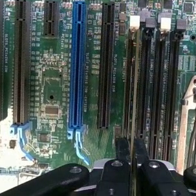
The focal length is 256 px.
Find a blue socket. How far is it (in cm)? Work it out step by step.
Pixel: (77, 66)
Edge pixels: (75, 130), (80, 0)
Apparent size = √((80 - 75)² + (130 - 0)²) = 130 px
Actual size ≈ 9.0 cm
Depth = focal length · actual size / apparent size = 256 · 9.0 / 130 = 17.7 cm
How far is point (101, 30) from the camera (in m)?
0.18
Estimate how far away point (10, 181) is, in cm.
18.9
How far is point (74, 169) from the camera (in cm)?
10.2
